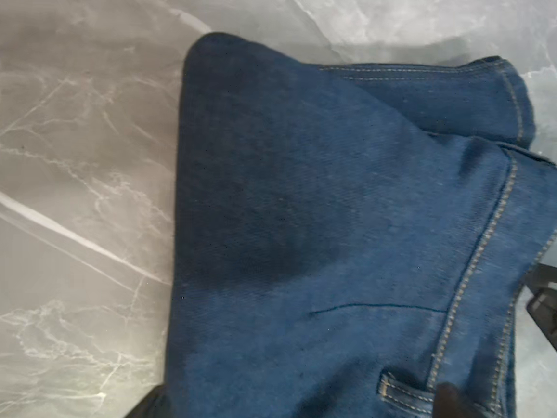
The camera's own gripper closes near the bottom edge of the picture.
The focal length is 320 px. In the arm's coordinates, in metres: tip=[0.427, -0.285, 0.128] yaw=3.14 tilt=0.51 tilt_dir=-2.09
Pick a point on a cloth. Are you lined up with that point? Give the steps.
Cloth: pixel (369, 204)
Going straight down, the gripper lands at: (270, 336)
Offset right in the image ~ 0.040 m
Offset up in the image ~ 0.055 m
Image right, in the arm's axes = (cos(yaw), sin(yaw)) = (cos(3.14), sin(3.14)) = (-1.000, 0.002)
Image up, in the arm's axes = (-sin(yaw), cos(yaw)) = (-0.002, -1.000)
Move = offset right * image right + offset up * image up = 0.040 * (-1.000, 0.002) + 0.055 * (-0.002, -1.000) = (-0.040, -0.055) m
New position = tip + move = (0.427, -0.285) + (-0.040, -0.055) = (0.387, -0.340) m
Distance to move = sqrt((-0.040)**2 + (-0.055)**2) = 0.068 m
Lined up (within 0.02 m)? 0.068 >= 0.02, so no
